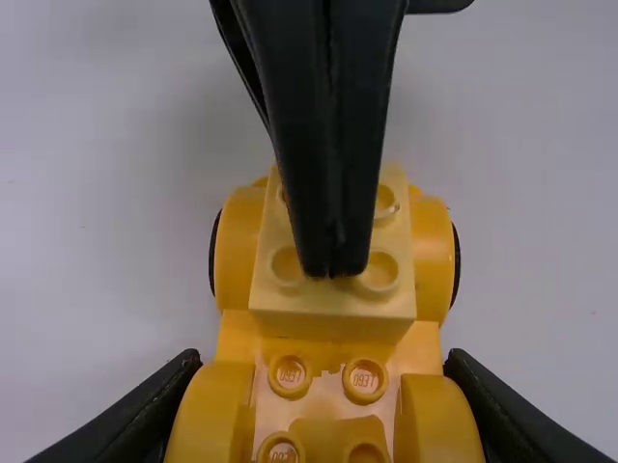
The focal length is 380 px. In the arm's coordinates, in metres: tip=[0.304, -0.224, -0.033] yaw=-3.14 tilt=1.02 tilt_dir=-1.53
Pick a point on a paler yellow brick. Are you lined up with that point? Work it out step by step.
Paler yellow brick: pixel (333, 311)
Where the gripper would land, going straight down: (319, 371)
Error right in the image ≈ 0.004 m
Error up in the image ≈ 0.005 m
Image right, in the arm's axes = (cos(yaw), sin(yaw)) = (cos(-3.14), sin(-3.14)) = (-1.000, -0.002)
Image up, in the arm's axes = (-sin(yaw), cos(yaw)) = (0.002, -1.000)
Move = error right × image right + error up × image up = 0.004 × (-1.000, -0.002) + 0.005 × (0.002, -1.000) = (-0.004, -0.005) m
New position = tip + move = (0.304, -0.224) + (-0.004, -0.005) = (0.300, -0.229) m
Length of the move = √((-0.004)² + (-0.005)²) = 0.006 m
Lined up (within 0.02 m)? 0.006 < 0.02, so yes
